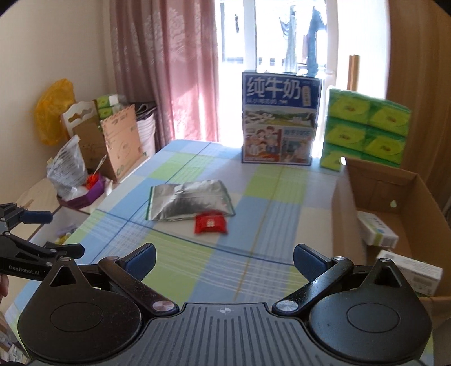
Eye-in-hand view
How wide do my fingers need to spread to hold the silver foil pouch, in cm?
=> 7.9 cm
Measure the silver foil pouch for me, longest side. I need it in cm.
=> 18.7 cm
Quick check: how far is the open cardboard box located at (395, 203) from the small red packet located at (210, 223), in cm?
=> 45.8 cm
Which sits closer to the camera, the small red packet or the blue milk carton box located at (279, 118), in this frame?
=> the small red packet
